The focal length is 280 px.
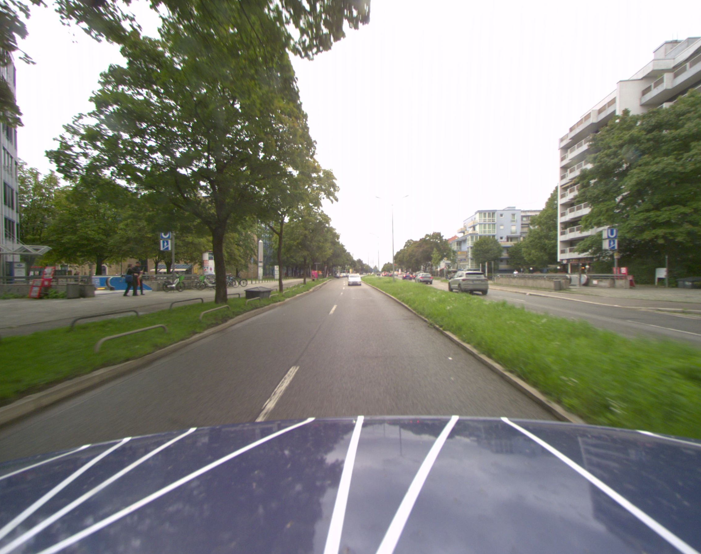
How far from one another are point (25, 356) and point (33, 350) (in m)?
0.55

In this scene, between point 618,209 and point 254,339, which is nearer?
point 254,339

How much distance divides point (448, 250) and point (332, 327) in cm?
7275

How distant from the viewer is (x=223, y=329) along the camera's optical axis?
8652mm

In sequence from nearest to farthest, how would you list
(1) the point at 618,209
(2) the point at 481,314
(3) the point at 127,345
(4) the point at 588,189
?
1. (3) the point at 127,345
2. (2) the point at 481,314
3. (4) the point at 588,189
4. (1) the point at 618,209

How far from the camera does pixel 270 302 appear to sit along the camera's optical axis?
14.8m

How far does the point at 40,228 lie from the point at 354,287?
38.3 m

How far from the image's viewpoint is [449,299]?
1135 centimetres

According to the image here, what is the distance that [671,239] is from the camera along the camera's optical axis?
2024 centimetres

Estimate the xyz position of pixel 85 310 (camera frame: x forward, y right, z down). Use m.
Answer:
(10.85, -9.83, 1.27)

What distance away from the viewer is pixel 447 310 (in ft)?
26.0

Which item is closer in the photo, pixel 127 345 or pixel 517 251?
pixel 127 345

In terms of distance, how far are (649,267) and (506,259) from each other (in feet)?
158

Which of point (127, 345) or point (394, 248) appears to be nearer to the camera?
point (127, 345)

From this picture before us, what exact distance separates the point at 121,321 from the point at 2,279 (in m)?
12.5

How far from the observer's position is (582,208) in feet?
118

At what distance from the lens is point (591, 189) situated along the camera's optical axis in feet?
73.7

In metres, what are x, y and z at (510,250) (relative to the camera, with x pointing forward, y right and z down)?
(62.90, 37.09, -6.00)

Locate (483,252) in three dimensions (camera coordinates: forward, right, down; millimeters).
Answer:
(62242, 30456, -5515)

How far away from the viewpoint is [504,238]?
6486 cm

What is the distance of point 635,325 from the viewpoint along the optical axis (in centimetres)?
762

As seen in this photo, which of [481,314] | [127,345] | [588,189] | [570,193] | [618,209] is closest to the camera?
[127,345]

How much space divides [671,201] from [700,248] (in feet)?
15.4
